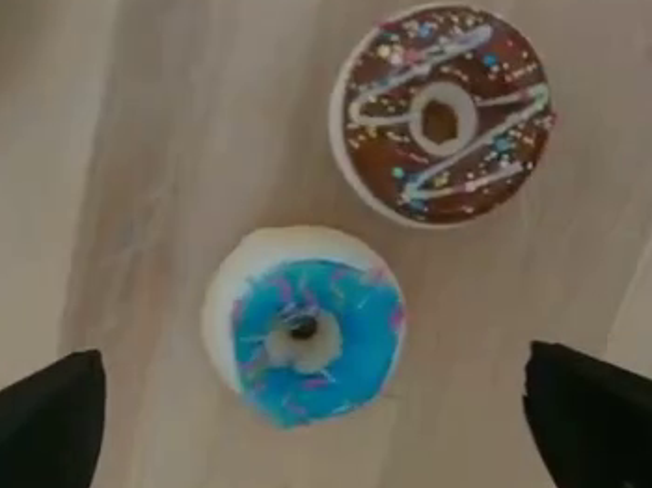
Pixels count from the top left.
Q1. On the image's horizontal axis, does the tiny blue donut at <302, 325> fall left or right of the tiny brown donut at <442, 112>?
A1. left

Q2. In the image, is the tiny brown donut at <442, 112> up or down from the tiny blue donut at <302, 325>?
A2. up

